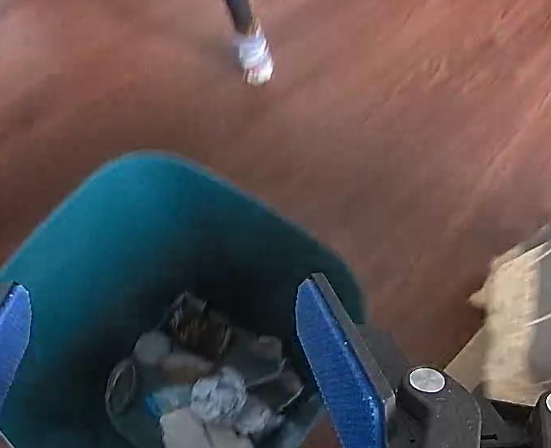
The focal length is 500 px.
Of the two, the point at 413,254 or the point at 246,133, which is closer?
the point at 413,254

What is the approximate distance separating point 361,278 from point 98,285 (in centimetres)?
32.6

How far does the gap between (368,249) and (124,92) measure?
1.459 ft

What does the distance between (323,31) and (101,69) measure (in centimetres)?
38.8

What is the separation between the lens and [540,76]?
0.772m

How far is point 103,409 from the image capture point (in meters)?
0.512

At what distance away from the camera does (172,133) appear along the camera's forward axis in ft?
2.317

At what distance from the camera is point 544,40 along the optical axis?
815 mm

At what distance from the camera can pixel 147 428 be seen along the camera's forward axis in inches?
20.05

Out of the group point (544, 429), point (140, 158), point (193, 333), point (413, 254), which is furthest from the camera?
point (413, 254)

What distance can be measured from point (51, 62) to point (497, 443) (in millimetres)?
876

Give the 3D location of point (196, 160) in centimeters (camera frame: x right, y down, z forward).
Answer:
(-11.0, -8.9, 68.5)

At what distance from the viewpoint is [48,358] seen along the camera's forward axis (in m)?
0.402

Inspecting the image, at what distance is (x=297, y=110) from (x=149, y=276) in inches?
14.37

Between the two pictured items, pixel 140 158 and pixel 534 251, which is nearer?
pixel 534 251

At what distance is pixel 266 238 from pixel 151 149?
392 millimetres

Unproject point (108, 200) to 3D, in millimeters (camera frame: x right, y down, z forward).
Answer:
(-125, -17, 359)

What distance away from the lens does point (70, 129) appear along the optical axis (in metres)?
0.707

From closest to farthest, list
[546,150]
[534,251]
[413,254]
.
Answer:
[534,251], [413,254], [546,150]

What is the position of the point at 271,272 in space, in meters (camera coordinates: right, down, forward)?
(-0.002, 0.038, 0.397)

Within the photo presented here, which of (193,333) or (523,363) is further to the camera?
(193,333)

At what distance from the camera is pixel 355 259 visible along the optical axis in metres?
0.625

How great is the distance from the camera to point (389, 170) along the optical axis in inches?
26.90
